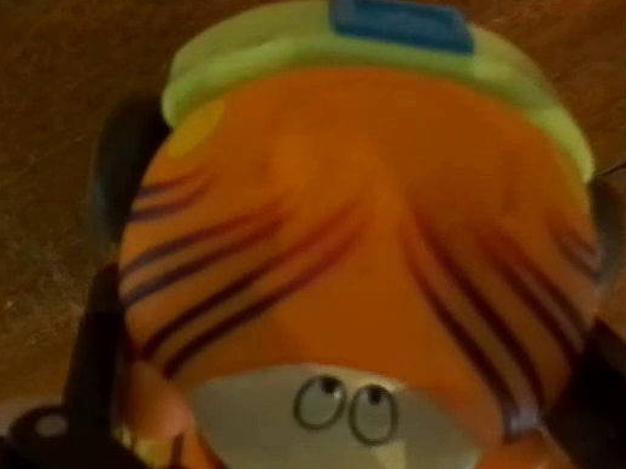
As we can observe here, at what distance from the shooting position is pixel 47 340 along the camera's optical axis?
0.368m

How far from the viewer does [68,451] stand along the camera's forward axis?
109mm

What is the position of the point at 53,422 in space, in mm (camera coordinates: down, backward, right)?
(25, -115, -35)

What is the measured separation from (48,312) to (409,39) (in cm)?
25.4

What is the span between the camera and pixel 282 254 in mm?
132

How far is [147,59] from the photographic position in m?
0.282

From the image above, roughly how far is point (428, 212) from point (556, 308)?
0.025m

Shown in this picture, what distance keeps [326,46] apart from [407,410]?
0.191ft

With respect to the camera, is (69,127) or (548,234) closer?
(548,234)

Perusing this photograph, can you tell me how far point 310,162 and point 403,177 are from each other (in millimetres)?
14

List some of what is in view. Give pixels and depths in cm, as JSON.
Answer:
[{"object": "car", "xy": [357, 238], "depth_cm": 13.2}]

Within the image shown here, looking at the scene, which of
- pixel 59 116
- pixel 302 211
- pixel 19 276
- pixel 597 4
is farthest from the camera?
pixel 19 276

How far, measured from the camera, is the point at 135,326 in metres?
0.136

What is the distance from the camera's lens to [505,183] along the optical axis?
139 millimetres

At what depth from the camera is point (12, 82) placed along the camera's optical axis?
288 millimetres

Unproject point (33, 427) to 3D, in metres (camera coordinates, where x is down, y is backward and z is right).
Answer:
(0.026, -0.113, -0.037)

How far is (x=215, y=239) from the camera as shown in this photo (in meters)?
0.133

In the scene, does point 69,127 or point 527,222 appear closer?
point 527,222
